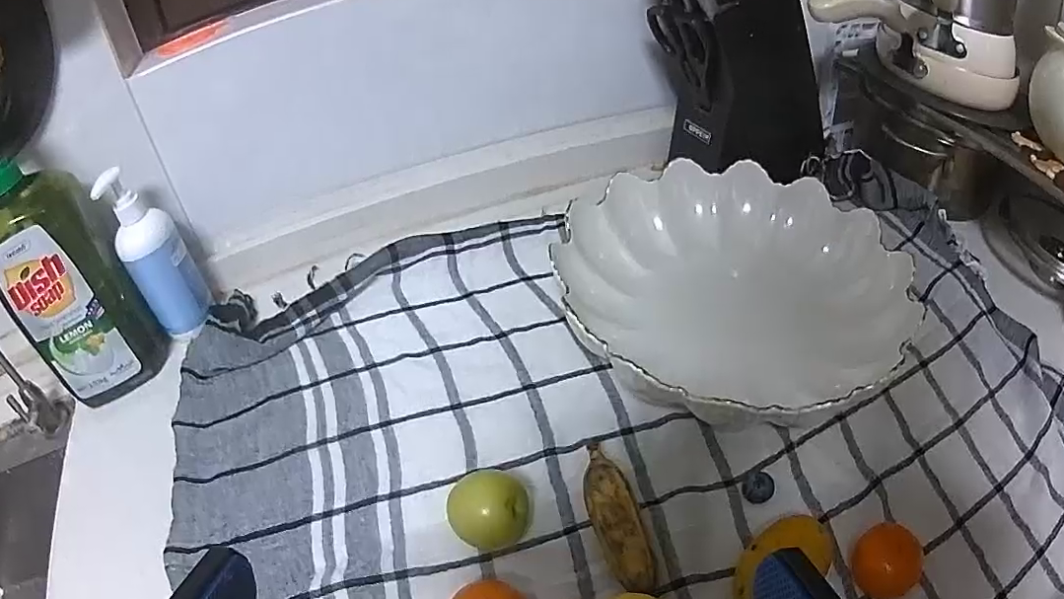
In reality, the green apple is 4.9 cm wide.
